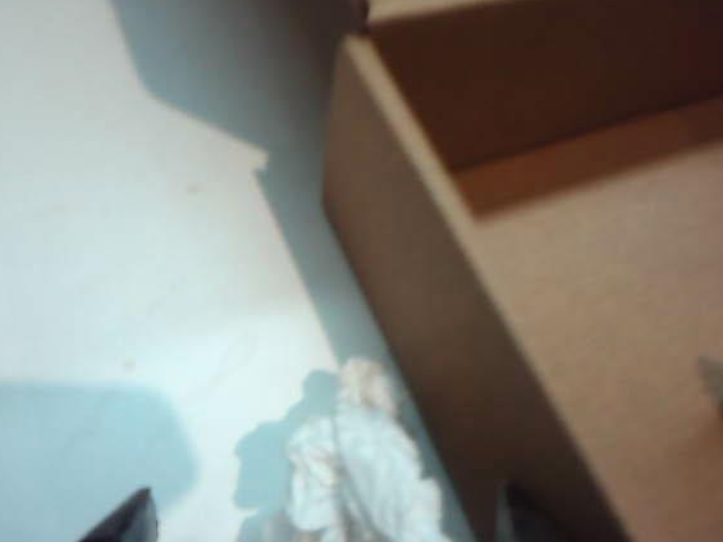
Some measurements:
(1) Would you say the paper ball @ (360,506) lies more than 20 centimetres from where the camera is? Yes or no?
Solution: No
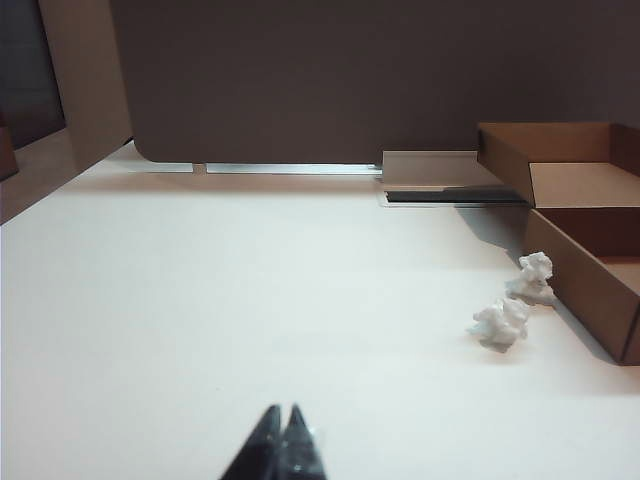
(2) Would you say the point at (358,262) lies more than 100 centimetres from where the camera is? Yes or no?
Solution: No
